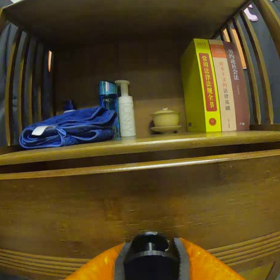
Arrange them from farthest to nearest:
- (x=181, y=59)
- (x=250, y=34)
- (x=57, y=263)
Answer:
(x=181, y=59)
(x=250, y=34)
(x=57, y=263)

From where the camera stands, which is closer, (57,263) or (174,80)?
(57,263)

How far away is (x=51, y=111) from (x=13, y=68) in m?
0.237

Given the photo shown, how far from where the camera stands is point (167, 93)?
0.620 meters

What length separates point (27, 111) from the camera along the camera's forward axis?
1.546ft

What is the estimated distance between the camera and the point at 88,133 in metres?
0.374

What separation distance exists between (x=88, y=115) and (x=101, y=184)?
306 mm

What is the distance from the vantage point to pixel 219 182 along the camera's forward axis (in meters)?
0.140

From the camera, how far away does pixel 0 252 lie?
0.140 metres

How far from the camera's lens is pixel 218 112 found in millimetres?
447

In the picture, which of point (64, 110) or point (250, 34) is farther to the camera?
point (64, 110)

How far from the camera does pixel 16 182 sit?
139 millimetres

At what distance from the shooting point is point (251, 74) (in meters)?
0.407

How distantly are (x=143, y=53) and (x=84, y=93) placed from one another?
9.90 inches

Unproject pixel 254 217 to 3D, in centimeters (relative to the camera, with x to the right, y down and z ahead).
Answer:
(10.1, 7.6, 14.1)

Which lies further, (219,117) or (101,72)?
(101,72)

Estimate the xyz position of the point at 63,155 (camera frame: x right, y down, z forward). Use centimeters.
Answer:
(-10.3, 2.1, 25.3)

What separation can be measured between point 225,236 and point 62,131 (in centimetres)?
33.1

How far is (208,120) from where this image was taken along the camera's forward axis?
1.472ft

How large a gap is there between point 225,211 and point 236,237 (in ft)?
0.118

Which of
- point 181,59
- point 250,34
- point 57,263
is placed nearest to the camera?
point 57,263

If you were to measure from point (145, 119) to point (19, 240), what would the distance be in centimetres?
53.4

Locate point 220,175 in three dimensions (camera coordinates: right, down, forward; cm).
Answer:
(6.1, 3.0, 14.0)
